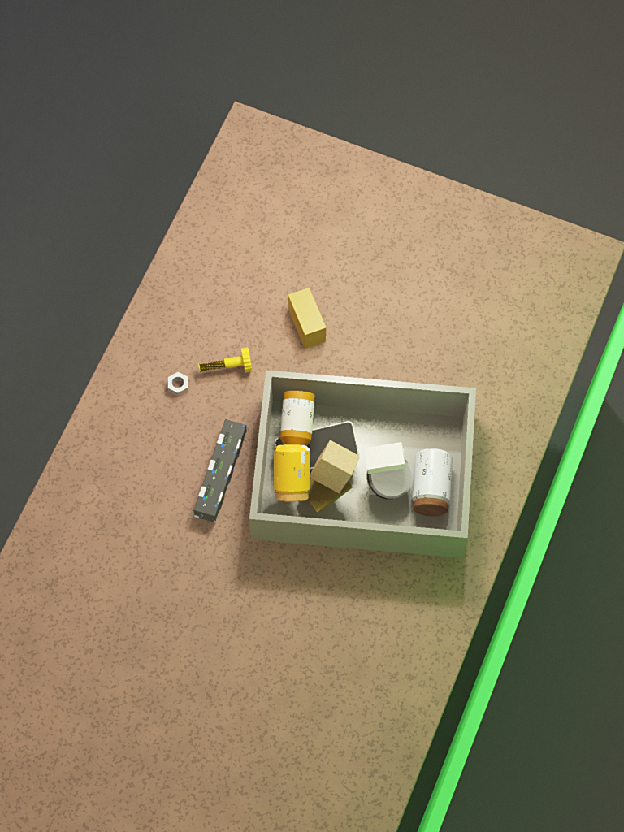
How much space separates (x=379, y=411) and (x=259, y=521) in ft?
1.202

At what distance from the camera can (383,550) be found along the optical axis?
306.3cm

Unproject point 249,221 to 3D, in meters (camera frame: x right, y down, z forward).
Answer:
(-0.130, -0.402, 3.341)

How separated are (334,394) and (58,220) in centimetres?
132.3

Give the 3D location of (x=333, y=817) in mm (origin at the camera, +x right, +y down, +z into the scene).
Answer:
(38, 713, 2875)

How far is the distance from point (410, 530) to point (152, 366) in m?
0.638

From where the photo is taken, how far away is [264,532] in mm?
3029

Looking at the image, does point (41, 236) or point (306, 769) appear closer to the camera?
point (306, 769)

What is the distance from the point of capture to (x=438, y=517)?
3.092m

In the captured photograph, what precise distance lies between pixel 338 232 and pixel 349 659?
89.6 cm

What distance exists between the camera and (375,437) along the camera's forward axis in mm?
3154

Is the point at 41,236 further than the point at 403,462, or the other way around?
the point at 41,236

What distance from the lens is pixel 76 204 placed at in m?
4.174

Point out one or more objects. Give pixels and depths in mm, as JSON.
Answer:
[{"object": "bottle", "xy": [296, 418], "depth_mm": 3037}, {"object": "box", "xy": [220, 470], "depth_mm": 3087}]

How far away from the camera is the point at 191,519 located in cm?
308.9

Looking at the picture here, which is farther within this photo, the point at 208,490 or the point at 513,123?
the point at 513,123

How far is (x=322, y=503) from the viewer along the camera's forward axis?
9.915 feet

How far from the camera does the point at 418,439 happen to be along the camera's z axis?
10.344 feet
